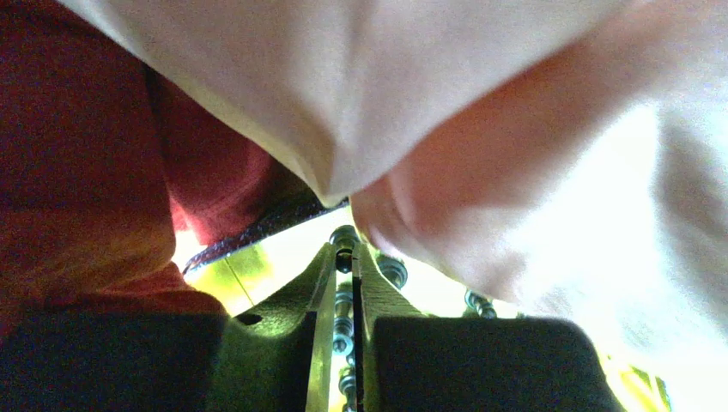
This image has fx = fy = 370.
Input: So how far away from us is pixel (360,275) in this picture (cm)?
Output: 10.6
Input: So how far away from us is pixel (194,384) in this picture (cm)?
Output: 3.0
Input: So how far away from us is pixel (86,323) in this picture (cm)?
Output: 3.3
